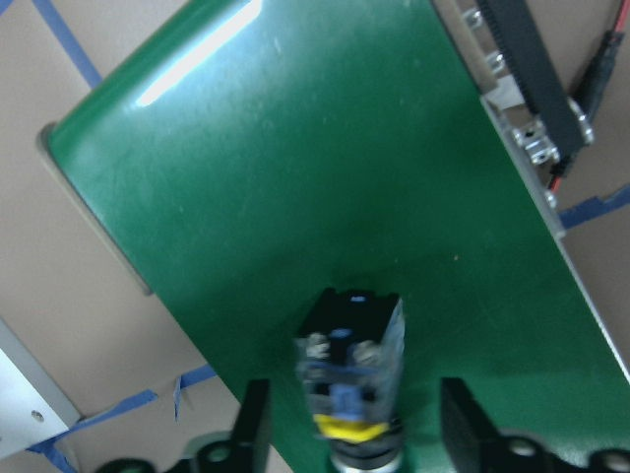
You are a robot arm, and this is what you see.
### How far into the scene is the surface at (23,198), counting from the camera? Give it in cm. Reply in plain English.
I'd say 29.0 centimetres.

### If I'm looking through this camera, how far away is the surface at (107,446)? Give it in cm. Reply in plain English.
Somewhere near 36.5 centimetres.

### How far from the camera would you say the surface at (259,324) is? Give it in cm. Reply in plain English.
Around 19.0 centimetres.

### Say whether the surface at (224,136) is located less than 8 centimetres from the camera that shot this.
Nope.

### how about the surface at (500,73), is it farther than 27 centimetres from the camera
Nope.

